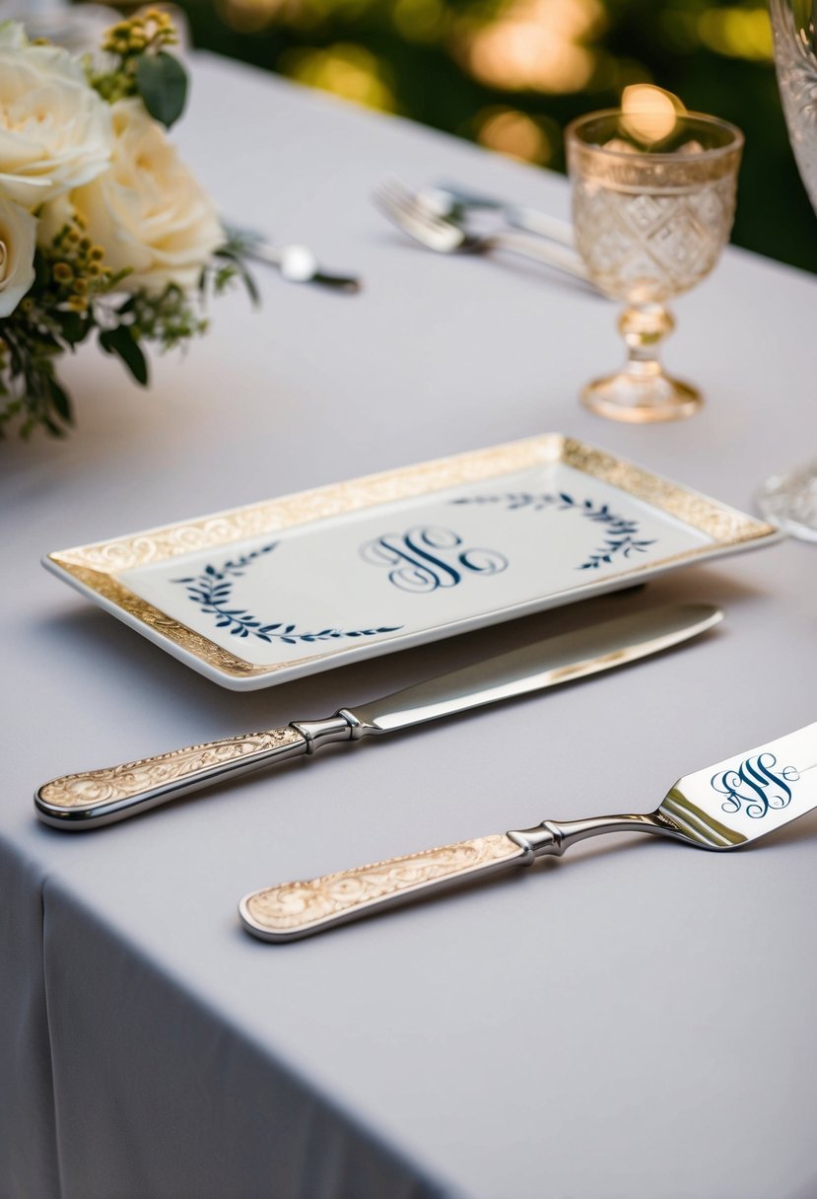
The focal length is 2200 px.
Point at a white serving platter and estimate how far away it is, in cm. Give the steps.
Location: (398, 559)
Edge pixels: (87, 595), (763, 523)
Apparent size = sqrt((763 - 87)^2 + (595 - 523)^2) = 680 px
True size: about 27.8 cm
Depth = focal length * true size / apparent size = 2200 * 27.8 / 680 = 89.9 cm
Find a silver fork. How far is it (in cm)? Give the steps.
Location: (466, 242)
Edge pixels: (373, 198), (586, 272)
Apparent size = sqrt((586 - 373)^2 + (272 - 198)^2) = 225 px
True size: about 13.4 cm
Depth = focal length * true size / apparent size = 2200 * 13.4 / 225 = 131.0 cm
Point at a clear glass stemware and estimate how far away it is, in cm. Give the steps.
Location: (649, 239)
Edge pixels: (640, 421), (671, 114)
Apparent size = sqrt((671 - 640)^2 + (421 - 114)^2) = 309 px
True size: about 14.8 cm
Depth = focal length * true size / apparent size = 2200 * 14.8 / 309 = 105.4 cm
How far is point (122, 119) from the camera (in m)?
0.996
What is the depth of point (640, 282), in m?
1.060
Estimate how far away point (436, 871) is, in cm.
73.5
